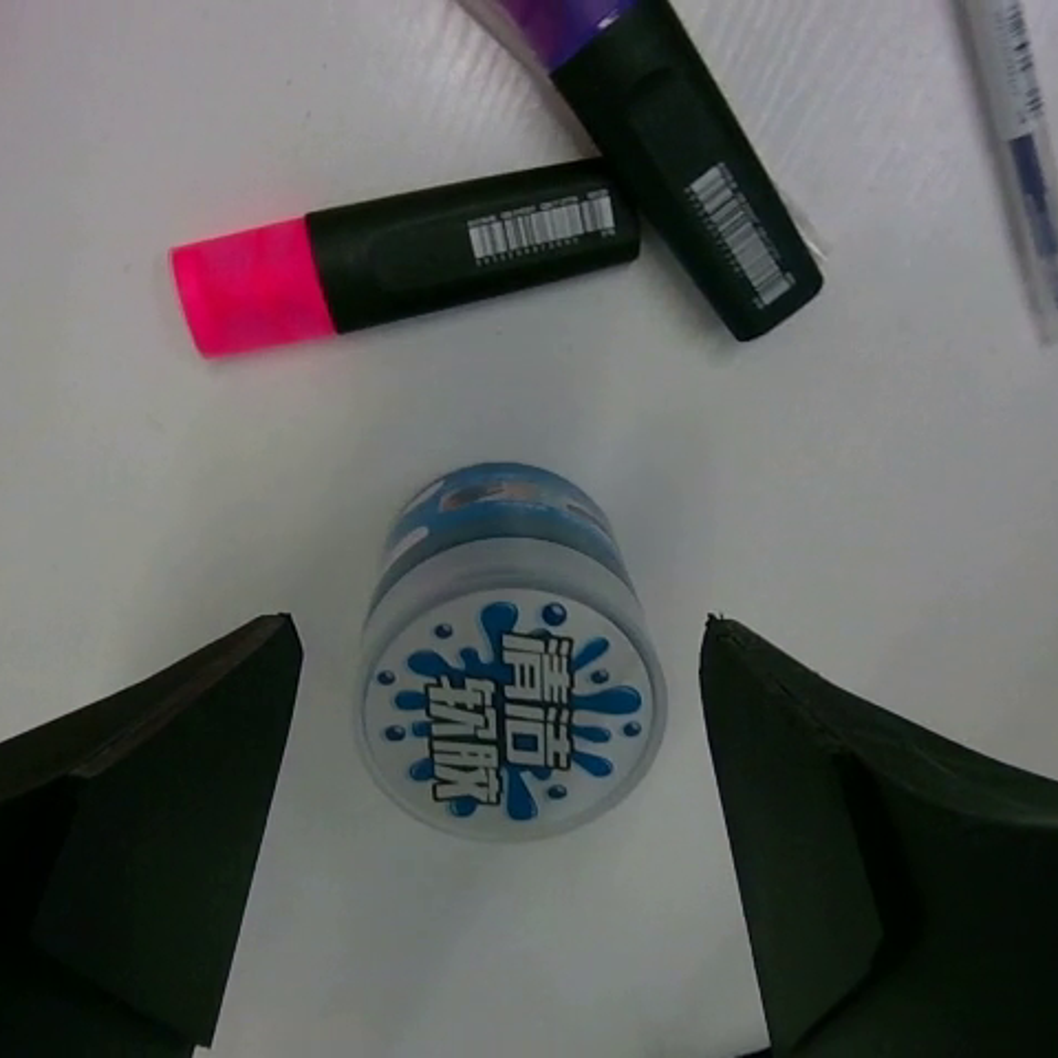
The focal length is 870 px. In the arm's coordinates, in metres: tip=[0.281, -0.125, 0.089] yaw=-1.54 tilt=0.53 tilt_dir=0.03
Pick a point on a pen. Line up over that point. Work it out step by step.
Pen: pixel (999, 38)
Spot straight below the gripper: (494, 601)
Gap right in the picture ~ 0.111 m
Gap up in the picture ~ 0.106 m
Picture right, in the arm's axes = (cos(yaw), sin(yaw)) = (cos(-1.54), sin(-1.54)) = (0.031, -1.000)
Picture up, in the arm's axes = (-sin(yaw), cos(yaw)) = (1.000, 0.031)
Move = gap right * picture right + gap up * picture up = 0.111 * (0.031, -1.000) + 0.106 * (1.000, 0.031) = (0.109, -0.108) m
Goal = tip + move = (0.281, -0.125) + (0.109, -0.108) = (0.390, -0.233) m
Distance to move = sqrt(0.109**2 + (-0.108)**2) = 0.153 m
Lined up already (within 0.02 m)? 0.153 >= 0.02, so no
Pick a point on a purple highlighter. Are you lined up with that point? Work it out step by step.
Purple highlighter: pixel (622, 60)
Spot straight below the gripper: (494, 601)
Gap right in the picture ~ 0.026 m
Gap up in the picture ~ 0.098 m
Picture right, in the arm's axes = (cos(yaw), sin(yaw)) = (cos(-1.54), sin(-1.54)) = (0.031, -1.000)
Picture up, in the arm's axes = (-sin(yaw), cos(yaw)) = (1.000, 0.031)
Move = gap right * picture right + gap up * picture up = 0.026 * (0.031, -1.000) + 0.098 * (1.000, 0.031) = (0.099, -0.023) m
Goal = tip + move = (0.281, -0.125) + (0.099, -0.023) = (0.380, -0.148) m
Distance to move = sqrt(0.099**2 + (-0.023)**2) = 0.102 m
Lined up (within 0.02 m)? 0.102 >= 0.02, so no
